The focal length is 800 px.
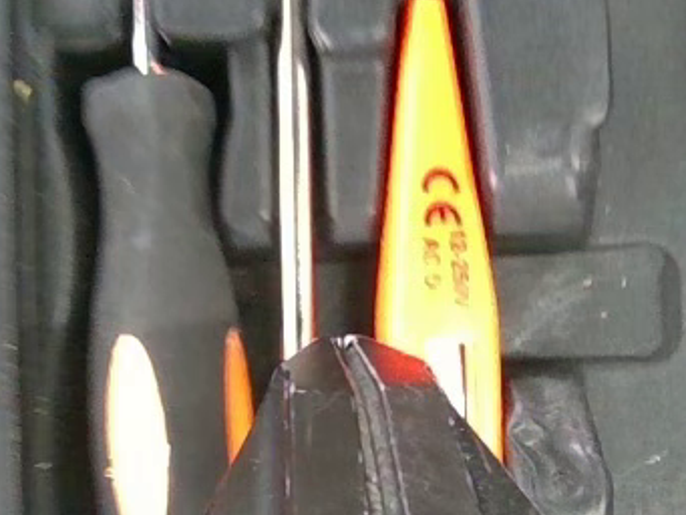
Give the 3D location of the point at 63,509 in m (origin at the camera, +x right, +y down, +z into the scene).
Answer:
(-0.041, 0.037, 0.111)

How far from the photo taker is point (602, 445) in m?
0.13

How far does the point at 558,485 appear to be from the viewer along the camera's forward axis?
113 mm

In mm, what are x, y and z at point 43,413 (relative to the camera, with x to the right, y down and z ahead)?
(-43, 23, 111)

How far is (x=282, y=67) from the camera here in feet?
0.40

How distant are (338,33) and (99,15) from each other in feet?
0.12

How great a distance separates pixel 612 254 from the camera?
0.13 m

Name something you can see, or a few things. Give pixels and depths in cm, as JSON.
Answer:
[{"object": "black-and-orange screwdriver", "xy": [147, 381], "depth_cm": 10.9}, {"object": "small all-orange screwdriver", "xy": [433, 220], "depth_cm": 11.6}]

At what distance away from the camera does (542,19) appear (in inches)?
4.69

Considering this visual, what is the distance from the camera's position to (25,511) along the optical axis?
108mm

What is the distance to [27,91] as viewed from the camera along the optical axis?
0.375 ft

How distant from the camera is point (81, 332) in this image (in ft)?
0.38

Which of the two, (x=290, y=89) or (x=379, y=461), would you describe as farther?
(x=290, y=89)

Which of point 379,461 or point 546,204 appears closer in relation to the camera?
point 379,461

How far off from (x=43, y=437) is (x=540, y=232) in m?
0.08

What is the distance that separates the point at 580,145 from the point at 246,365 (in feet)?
0.19

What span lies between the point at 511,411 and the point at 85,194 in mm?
71

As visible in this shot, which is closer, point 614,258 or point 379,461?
point 379,461
